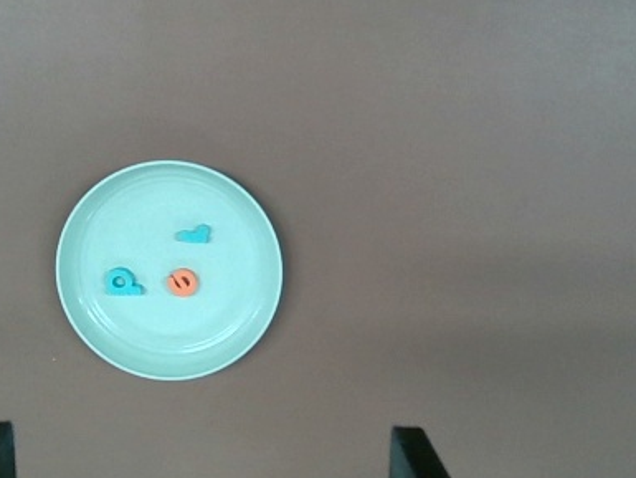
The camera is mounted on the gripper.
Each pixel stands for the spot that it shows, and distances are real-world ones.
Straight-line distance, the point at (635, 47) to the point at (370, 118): 23.3 cm.
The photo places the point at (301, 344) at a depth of 60.1 cm.
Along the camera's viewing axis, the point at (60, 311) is 57.6 cm out.
